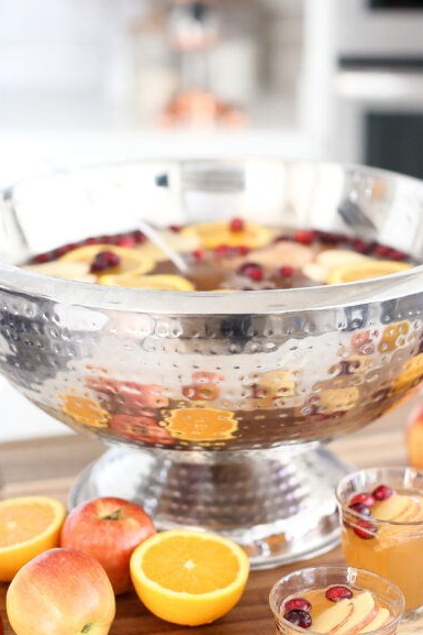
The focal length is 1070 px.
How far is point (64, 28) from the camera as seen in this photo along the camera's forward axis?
124 inches

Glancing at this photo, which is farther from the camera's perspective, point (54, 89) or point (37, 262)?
point (54, 89)

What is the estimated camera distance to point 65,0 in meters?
3.12

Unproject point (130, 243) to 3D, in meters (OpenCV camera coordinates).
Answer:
(-0.08, -0.08, 1.12)

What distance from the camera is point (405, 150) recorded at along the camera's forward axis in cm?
236

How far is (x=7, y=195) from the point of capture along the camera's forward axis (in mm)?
1064

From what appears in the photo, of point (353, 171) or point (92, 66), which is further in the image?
point (92, 66)

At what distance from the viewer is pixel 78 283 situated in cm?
75

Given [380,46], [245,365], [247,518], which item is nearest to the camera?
[245,365]

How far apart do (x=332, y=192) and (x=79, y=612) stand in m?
0.59

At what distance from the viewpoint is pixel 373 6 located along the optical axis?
231cm

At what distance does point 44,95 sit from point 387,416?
2.17 m

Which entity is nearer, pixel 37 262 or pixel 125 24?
pixel 37 262

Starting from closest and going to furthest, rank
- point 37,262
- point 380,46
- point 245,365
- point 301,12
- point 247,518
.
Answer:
point 245,365
point 247,518
point 37,262
point 380,46
point 301,12

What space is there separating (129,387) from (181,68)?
2.37m

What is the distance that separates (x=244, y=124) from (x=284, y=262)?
5.45 feet

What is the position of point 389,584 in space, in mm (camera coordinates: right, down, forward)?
(122, 184, 728)

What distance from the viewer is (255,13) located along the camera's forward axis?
3070 millimetres

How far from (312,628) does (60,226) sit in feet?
1.81

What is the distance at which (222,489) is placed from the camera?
2.97 ft

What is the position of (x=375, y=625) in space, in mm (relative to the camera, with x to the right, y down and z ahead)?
(109, 205, 706)

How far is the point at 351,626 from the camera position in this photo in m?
0.71

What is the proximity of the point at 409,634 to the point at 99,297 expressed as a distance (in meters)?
0.34
